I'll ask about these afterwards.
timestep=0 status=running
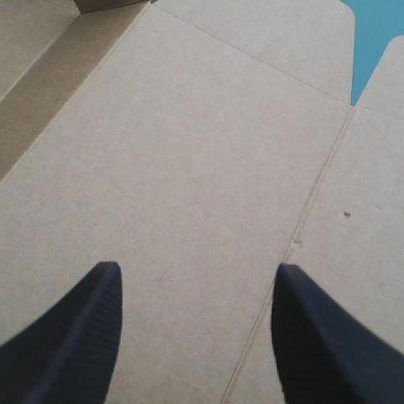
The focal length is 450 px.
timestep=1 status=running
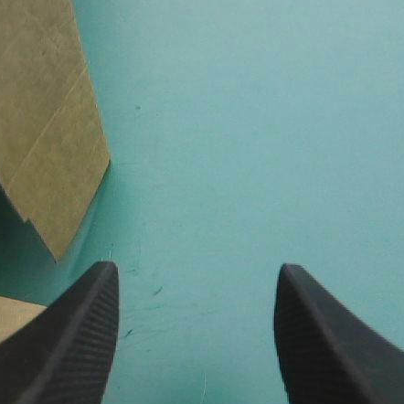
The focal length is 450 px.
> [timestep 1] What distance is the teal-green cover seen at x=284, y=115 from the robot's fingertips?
Approx. 11 inches
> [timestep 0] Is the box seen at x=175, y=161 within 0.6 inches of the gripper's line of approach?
No
